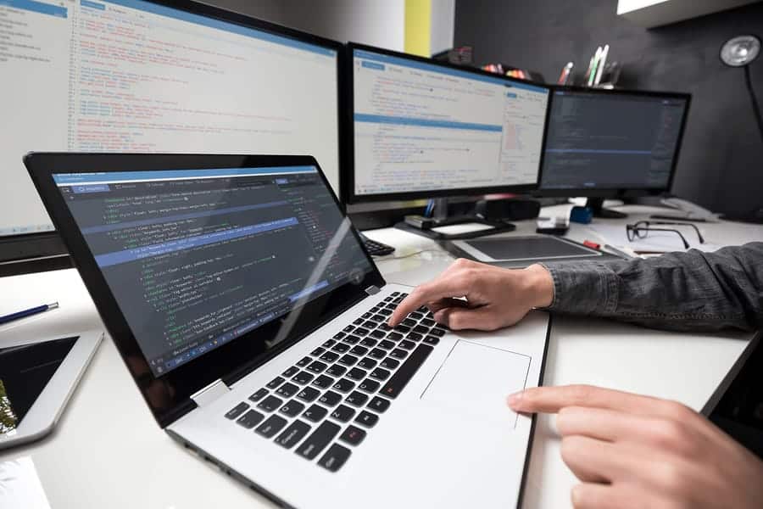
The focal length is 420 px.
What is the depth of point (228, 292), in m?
0.431
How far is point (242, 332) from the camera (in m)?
0.424
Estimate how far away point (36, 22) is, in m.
0.471
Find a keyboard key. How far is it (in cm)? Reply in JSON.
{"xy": [406, 371], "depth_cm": 41.1}
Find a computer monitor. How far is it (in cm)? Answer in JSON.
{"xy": [439, 128], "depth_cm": 88.4}
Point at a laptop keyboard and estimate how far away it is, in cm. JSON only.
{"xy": [341, 385], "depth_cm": 38.4}
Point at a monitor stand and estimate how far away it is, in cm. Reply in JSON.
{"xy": [449, 220], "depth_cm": 102.1}
